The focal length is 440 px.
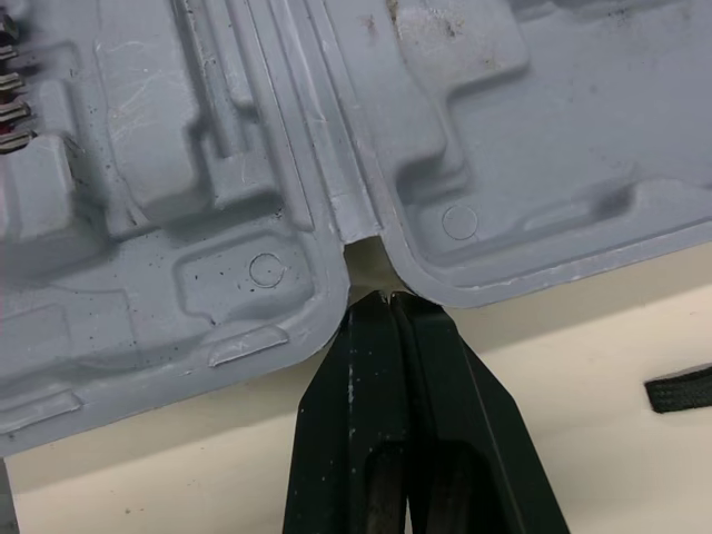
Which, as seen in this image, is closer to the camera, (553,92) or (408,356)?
(408,356)

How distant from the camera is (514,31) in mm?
106

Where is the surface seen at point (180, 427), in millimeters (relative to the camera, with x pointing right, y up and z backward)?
(-41, -37, -103)

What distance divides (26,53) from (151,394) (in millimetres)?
96

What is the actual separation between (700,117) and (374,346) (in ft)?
0.33

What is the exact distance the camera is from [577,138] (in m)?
0.11

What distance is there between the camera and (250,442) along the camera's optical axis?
10.3 centimetres

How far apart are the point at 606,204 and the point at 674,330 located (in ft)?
0.12

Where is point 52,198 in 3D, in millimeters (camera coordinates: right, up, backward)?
(-67, 16, -96)

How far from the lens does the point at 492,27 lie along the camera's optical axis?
0.347 feet

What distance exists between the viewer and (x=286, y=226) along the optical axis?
0.10 m

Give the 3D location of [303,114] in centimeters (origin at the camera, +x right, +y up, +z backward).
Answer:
(-1.1, 3.3, -9.1)

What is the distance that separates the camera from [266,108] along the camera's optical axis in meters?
0.09

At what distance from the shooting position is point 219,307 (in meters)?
0.10

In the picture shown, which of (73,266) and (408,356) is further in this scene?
(73,266)

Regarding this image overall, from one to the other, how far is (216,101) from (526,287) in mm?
80

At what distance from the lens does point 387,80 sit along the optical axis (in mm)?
94

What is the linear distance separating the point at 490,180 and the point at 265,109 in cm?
5.4

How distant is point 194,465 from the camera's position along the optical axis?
10.3 cm

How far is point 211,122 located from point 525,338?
0.09 meters
